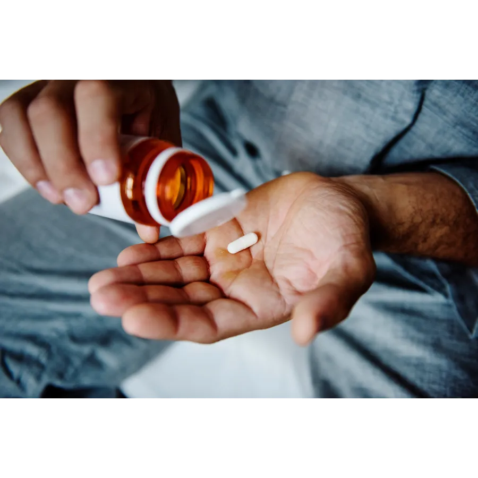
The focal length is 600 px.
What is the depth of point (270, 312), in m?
0.290
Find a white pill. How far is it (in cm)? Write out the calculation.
Position in the image: (242, 242)
Opposite edges: (228, 250), (256, 236)
Span in pixels = sqrt((256 - 228)^2 + (250 - 236)^2) = 31 px
Real span ≈ 1.8 cm
Depth = focal length * real span / span in pixels = 600 * 1.8 / 31 = 34.8 cm
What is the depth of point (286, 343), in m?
0.387
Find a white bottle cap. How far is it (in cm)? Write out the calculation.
Position in the image: (208, 213)
Opposite edges: (170, 231), (245, 196)
Span in pixels = sqrt((245 - 170)^2 + (231 - 196)^2) = 83 px
Real span ≈ 3.8 cm
Depth = focal length * real span / span in pixels = 600 * 3.8 / 83 = 27.5 cm
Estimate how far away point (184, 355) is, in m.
0.385
